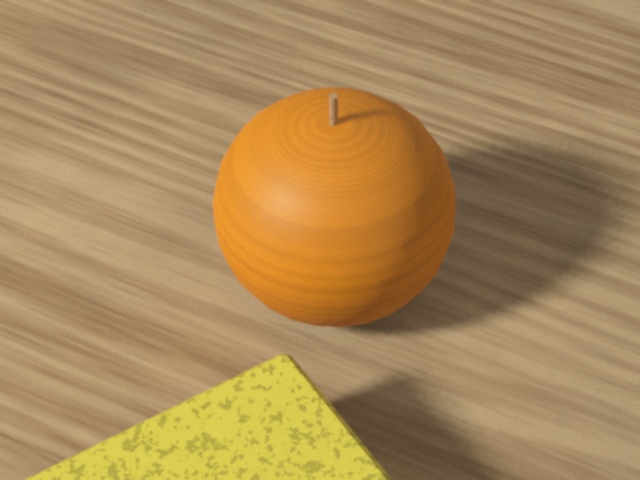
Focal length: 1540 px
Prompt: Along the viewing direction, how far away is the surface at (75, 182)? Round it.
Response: 52 cm.

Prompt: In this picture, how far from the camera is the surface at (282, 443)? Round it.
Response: 40 cm.

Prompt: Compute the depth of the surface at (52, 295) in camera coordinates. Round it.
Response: 48 cm.

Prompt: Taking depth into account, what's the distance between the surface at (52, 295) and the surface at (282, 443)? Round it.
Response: 12 cm.

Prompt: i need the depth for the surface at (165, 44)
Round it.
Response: 57 cm.

